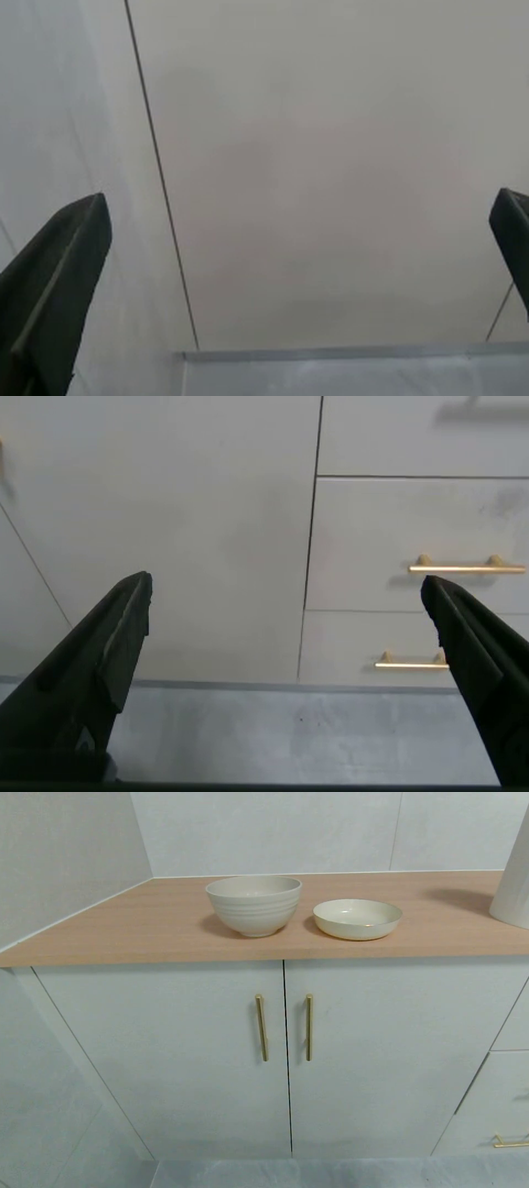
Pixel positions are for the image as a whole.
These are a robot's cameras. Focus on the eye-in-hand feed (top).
Looking through the camera, the point at <136, 50> is about 0.44 meters away.
Along the camera's viewing axis, the point at <141, 98> is 0.46 meters out.
The segment joining the point at <166, 94> and the point at <208, 141> has a length of 0.06 meters.
The point at <166, 94> lies at roughly 0.46 meters from the camera.
Along the camera's viewing axis, the point at <194, 77> is 0.45 meters out.
Of the point at <208, 141> and the point at <160, 259>, nearest the camera position is the point at <208, 141>.
In camera coordinates, the point at <496, 274> has a depth of 0.57 meters.
